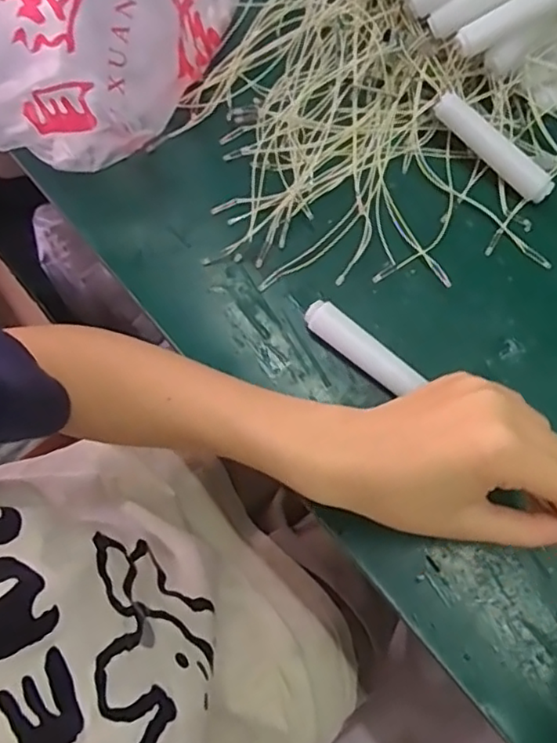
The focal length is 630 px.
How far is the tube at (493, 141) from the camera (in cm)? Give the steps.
Opposite edges: (440, 98), (547, 196)
Actual span: about 9.1 cm
Span in pixels = sqrt((547 - 440)^2 + (196 - 98)^2) = 145 px
Depth = focal length * actual span / span in pixels = 630 * 9.1 / 145 = 39.5 cm
